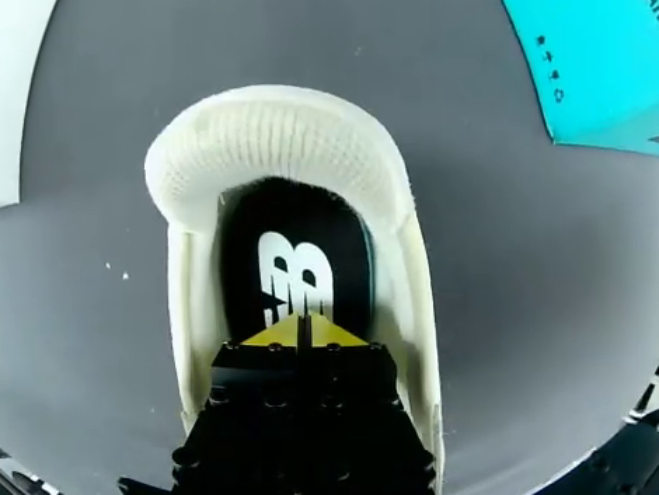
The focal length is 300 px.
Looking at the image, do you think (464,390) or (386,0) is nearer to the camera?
(386,0)

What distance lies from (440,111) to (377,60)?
0.048 metres

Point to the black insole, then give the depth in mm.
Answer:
(297, 258), 114 mm

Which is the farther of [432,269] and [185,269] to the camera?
[432,269]

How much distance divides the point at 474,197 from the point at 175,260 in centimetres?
15.8

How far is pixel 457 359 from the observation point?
0.169 metres

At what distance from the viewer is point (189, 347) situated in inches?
2.97

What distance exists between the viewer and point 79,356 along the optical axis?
15.0 centimetres

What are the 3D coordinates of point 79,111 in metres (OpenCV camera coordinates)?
(-0.172, -0.088, 0.134)

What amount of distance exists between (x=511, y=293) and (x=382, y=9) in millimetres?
203

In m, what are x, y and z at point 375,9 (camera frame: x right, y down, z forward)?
(0.033, -0.150, 0.143)

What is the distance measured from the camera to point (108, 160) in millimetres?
140

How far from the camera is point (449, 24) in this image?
0.148 m

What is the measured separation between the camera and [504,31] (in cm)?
15.1

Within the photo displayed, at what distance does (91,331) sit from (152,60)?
0.187 metres

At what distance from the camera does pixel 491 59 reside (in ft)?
0.499

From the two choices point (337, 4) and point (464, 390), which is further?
point (464, 390)

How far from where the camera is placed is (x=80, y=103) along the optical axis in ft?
0.437

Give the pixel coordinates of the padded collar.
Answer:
(278,146)
